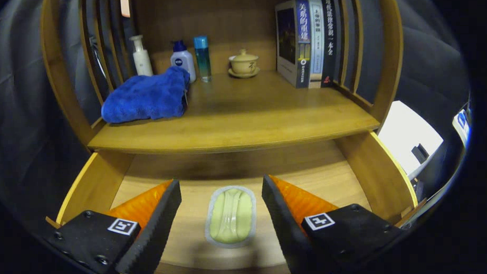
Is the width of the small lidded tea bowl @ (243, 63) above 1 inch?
Yes.
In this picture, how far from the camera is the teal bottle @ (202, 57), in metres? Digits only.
0.436
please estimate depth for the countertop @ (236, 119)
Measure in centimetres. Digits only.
28.5
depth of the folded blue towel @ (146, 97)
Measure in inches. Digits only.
11.1
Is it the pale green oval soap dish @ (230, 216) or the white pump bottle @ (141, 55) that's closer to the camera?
pale green oval soap dish
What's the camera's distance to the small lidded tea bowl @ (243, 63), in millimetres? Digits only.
431
